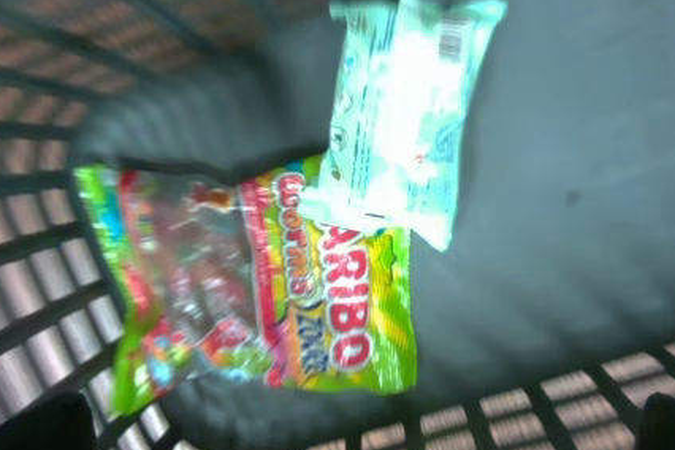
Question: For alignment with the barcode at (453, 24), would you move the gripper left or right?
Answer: right

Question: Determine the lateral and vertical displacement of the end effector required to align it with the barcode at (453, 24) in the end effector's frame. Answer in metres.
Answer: 0.047 m right; 0.057 m up

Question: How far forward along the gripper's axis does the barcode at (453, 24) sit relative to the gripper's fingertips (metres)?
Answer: ~0.199 m

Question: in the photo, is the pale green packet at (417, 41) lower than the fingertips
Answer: no

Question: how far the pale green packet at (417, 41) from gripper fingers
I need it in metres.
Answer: ~0.202 m

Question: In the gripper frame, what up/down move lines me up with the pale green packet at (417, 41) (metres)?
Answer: 0.049 m up

